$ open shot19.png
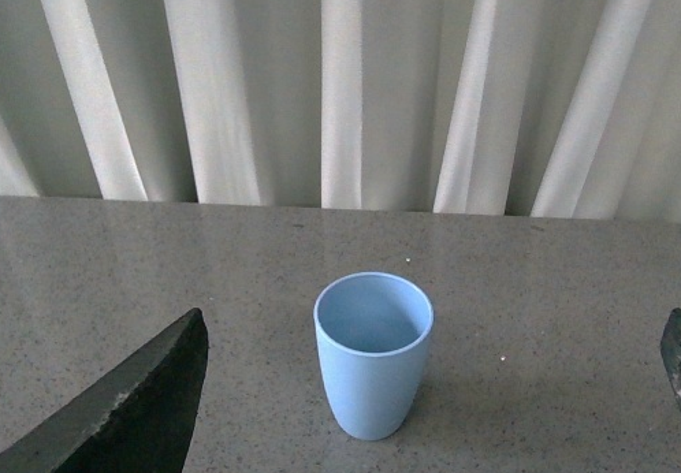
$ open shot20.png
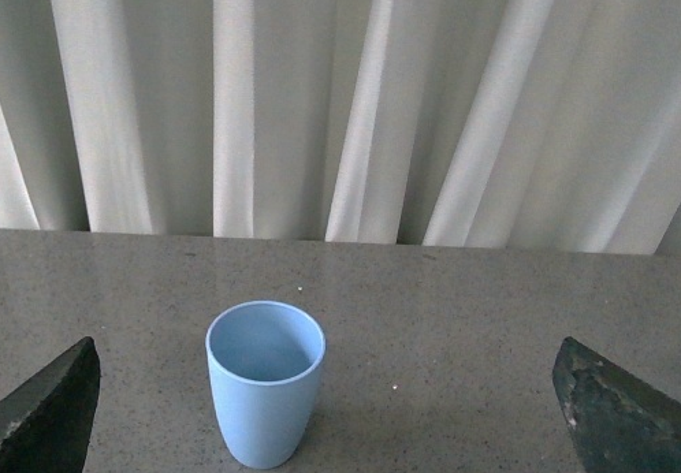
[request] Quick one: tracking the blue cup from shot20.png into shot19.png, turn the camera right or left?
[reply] right
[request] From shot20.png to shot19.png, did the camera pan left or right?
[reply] left
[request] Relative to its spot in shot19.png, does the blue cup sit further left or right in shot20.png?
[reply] left
